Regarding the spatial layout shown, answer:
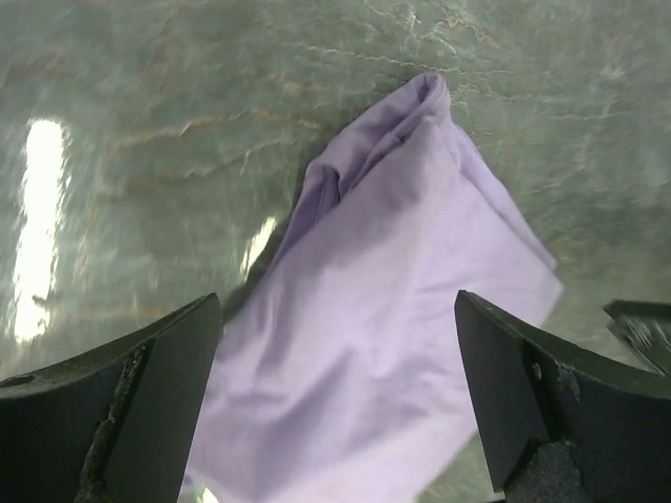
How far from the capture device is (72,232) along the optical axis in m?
0.19

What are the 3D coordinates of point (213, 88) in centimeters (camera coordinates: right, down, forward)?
(-6.3, -8.1, 20.1)

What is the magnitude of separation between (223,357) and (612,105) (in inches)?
13.70

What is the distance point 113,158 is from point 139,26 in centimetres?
6.0

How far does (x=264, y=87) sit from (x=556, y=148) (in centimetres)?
22.8

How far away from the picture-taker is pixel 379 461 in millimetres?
270

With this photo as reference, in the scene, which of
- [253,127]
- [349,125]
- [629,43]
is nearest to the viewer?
[253,127]

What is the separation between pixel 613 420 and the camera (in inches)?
2.47

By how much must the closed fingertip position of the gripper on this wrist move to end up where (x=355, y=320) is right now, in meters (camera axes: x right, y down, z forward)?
(0.010, 0.020, 0.085)

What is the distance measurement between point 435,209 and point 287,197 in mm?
82

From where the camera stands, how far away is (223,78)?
202 mm

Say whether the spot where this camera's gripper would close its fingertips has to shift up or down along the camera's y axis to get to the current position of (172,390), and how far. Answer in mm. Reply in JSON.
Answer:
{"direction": "down", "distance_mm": 17}

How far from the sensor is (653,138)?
361 millimetres

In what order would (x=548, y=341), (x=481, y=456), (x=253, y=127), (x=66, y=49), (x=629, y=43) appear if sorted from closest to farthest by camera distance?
(x=548, y=341), (x=66, y=49), (x=253, y=127), (x=629, y=43), (x=481, y=456)

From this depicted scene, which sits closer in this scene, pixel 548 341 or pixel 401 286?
pixel 548 341

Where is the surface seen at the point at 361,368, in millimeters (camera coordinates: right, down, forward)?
(12, 71, 254)

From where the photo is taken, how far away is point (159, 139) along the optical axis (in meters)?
0.20

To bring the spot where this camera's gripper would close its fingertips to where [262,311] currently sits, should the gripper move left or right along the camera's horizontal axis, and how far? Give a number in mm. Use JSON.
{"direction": "left", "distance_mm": 40}

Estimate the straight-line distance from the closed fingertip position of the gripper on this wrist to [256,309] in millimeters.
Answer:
86

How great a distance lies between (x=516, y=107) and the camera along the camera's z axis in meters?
0.28

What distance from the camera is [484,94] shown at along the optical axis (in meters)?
0.27

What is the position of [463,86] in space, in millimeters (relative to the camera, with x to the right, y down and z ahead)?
(78, -107, 262)

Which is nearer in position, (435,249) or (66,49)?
(66,49)

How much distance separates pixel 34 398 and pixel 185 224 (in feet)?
0.52

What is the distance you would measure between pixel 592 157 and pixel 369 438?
0.28m

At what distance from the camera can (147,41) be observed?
7.25 inches

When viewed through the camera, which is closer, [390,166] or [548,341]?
[548,341]
